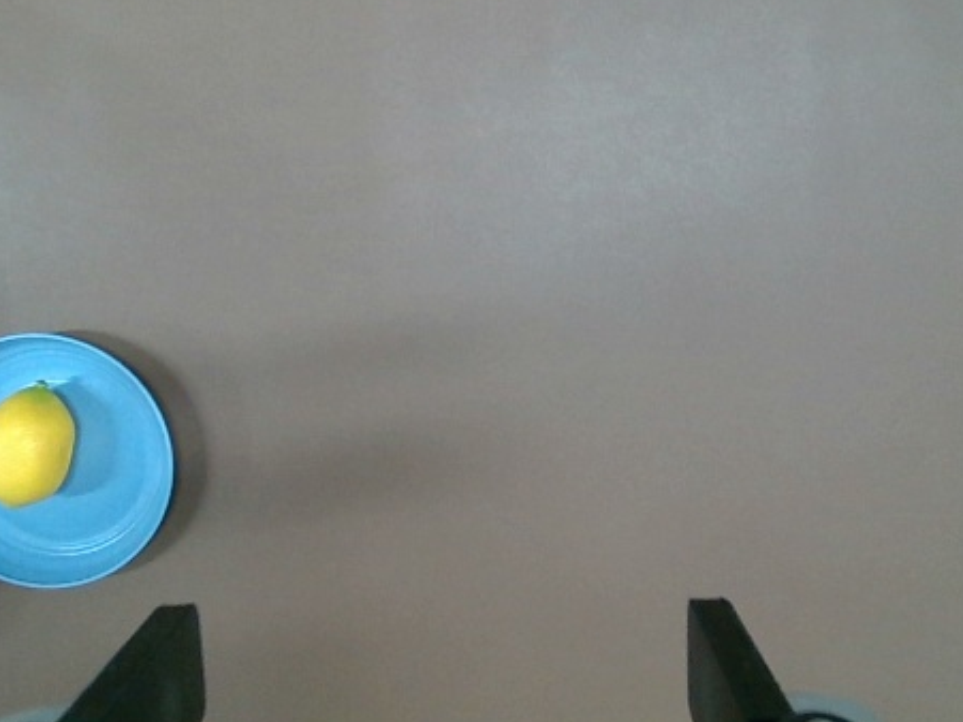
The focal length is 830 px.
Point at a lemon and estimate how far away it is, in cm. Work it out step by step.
Position in the image: (24, 445)
Opposite edges: (0, 500), (53, 393)
Size in the image = √((53 − 0)² + (500 − 393)²) = 119 px
Real size ≈ 8.2 cm
Depth = focal length × real size ÷ size in the image = 830 × 8.2 ÷ 119 = 57.2 cm
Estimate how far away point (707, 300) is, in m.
0.63
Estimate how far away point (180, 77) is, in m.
0.62
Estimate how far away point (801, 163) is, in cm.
62.3
